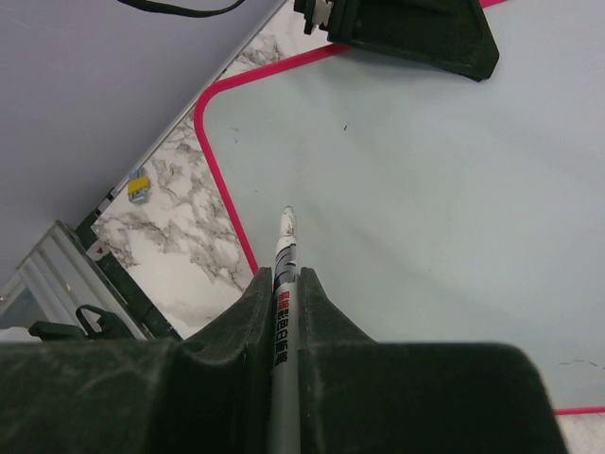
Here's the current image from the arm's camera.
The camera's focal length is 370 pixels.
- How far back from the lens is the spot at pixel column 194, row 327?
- Approximately 43.2 cm.
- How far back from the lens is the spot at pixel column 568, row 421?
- Approximately 29.8 cm.
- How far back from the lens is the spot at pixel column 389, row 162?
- Approximately 21.1 cm.
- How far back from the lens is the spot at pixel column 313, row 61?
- Approximately 19.5 cm.
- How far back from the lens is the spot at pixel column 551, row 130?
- Approximately 19.5 cm.
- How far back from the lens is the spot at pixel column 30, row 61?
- Approximately 42.8 cm.
